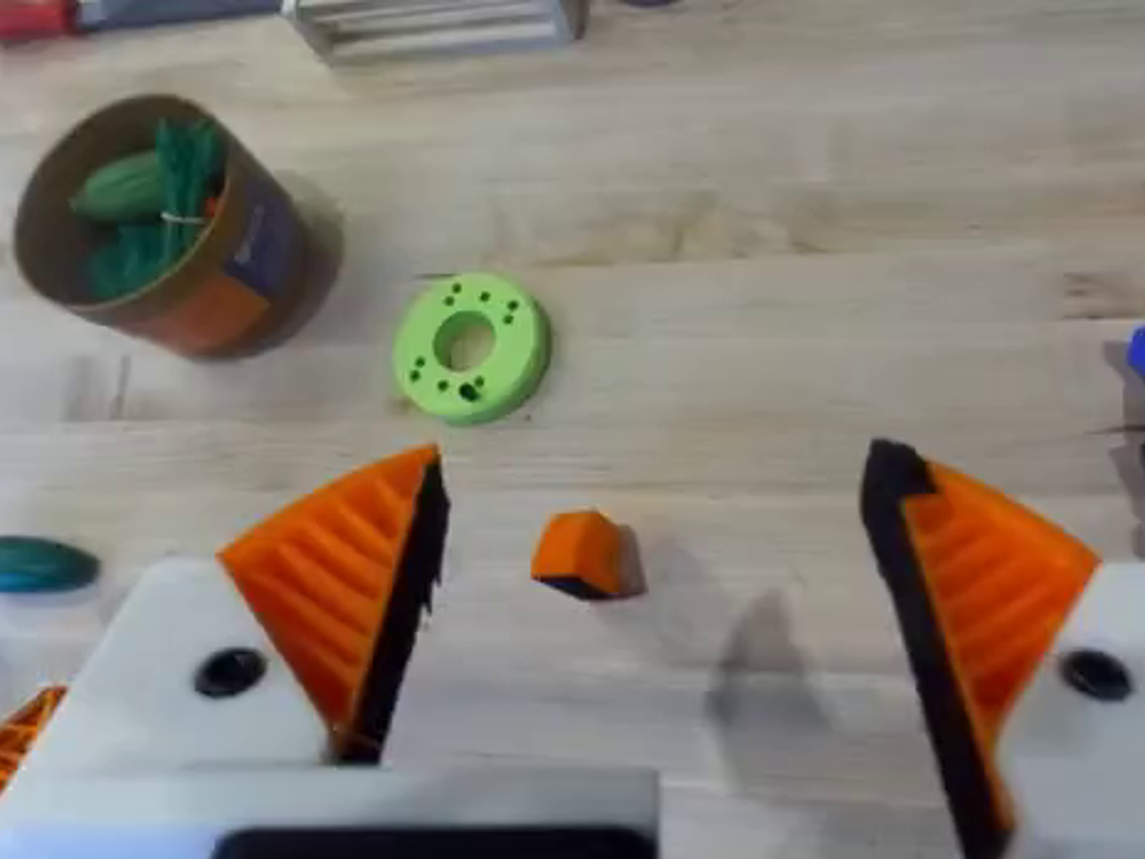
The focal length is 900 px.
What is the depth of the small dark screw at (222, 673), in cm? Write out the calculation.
Actual size ≈ 1.0 cm
Edges: (197, 677), (265, 668)
Apparent size = √((265 − 197)² + (677 − 668)²) = 69 px
Depth = focal length × actual size / apparent size = 900 × 1.0 / 69 = 13.0 cm
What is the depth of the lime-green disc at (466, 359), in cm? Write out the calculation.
Actual size ≈ 8.5 cm
Edges: (439, 415), (505, 282)
Apparent size = √((505 − 439)² + (415 − 282)²) = 148 px
Depth = focal length × actual size / apparent size = 900 × 8.5 / 148 = 51.7 cm
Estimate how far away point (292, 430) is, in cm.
54.4
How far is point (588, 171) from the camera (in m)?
0.552
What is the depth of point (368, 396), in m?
0.539
